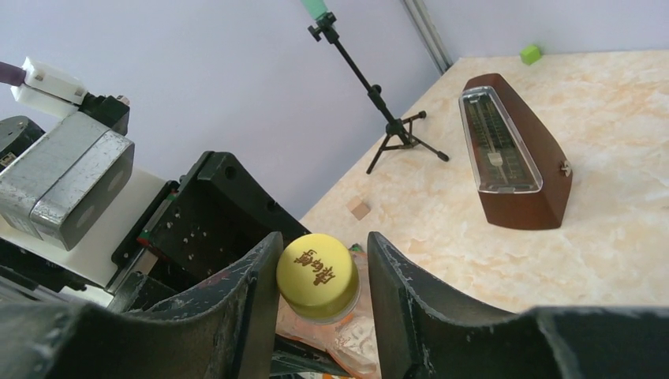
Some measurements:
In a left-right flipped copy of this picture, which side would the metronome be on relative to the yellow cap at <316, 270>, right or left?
left
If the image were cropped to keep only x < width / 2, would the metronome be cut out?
yes
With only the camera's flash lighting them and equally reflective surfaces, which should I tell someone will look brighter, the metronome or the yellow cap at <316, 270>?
the yellow cap
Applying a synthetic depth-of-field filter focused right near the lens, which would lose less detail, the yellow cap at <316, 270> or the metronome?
the yellow cap
